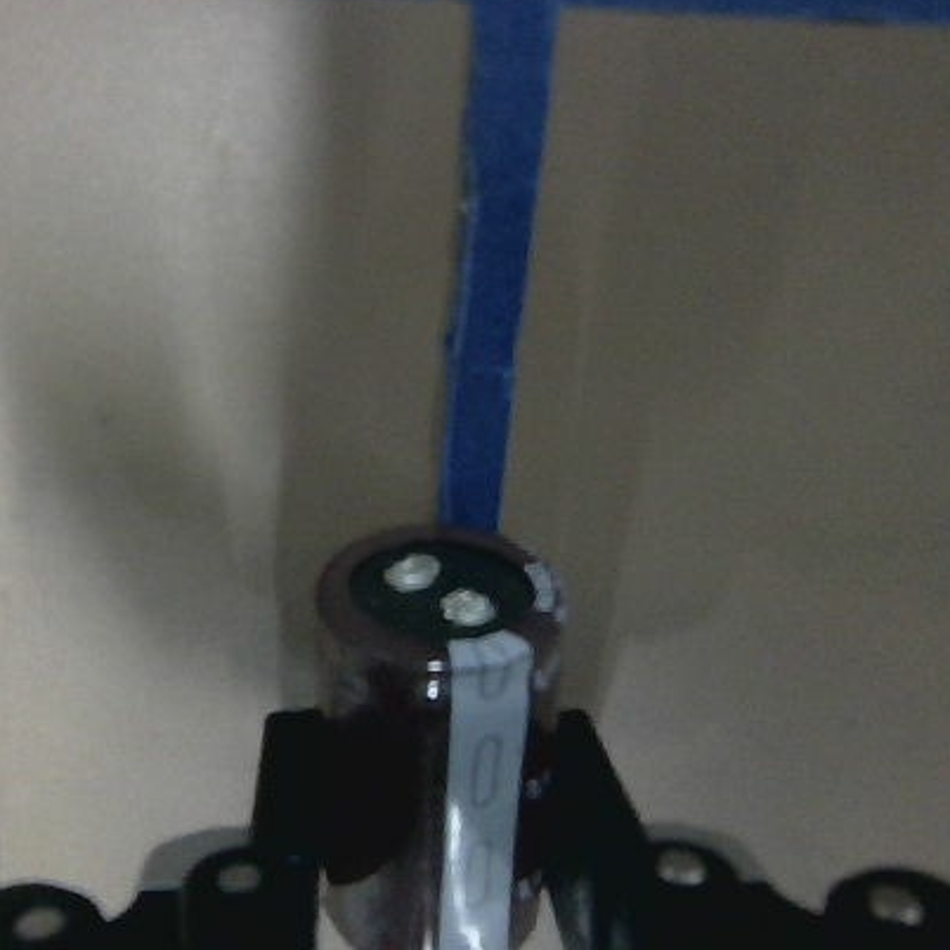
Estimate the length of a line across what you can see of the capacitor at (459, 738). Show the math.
Real size ≈ 2.7 cm
Opposite edges: (332, 738), (551, 738)
Size in the image = 551 - 332 = 219 px
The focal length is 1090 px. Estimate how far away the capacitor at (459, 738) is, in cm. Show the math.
Depth = focal length × real size / size in the image = 1090 × 2.7 / 219 = 13.4 cm
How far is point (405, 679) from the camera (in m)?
0.128
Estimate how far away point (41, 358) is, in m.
0.145
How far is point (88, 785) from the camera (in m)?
0.171
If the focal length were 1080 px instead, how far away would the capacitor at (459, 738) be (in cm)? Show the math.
Depth = focal length × real size / size in the image = 1080 × 2.7 / 219 = 13.3 cm
